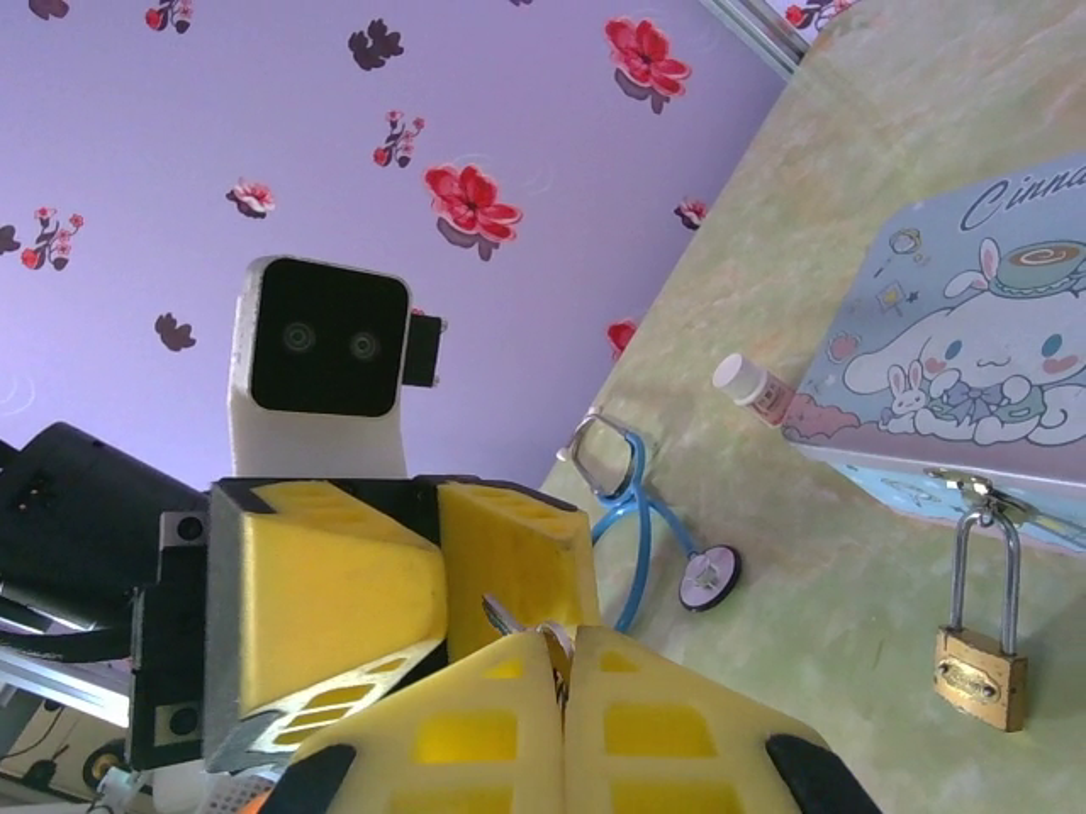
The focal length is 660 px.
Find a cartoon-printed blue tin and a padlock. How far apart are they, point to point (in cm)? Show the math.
Cartoon-printed blue tin: pixel (947, 365), depth ~ 23.7 cm
Padlock: pixel (978, 669), depth ~ 22.7 cm
Difference in the image plane ~ 10.6 cm
Depth difference = 23.7 - 22.7 = 1.0 cm
Total distance = sqrt(difference in the image plane**2 + depth difference**2) = sqrt(10.6**2 + 1.0**2) = 10.6 cm
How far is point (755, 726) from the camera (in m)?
0.065
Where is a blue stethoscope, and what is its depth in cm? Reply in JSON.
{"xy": [710, 575], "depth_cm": 39.2}
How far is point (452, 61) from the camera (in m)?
0.726
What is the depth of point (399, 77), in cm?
71.4
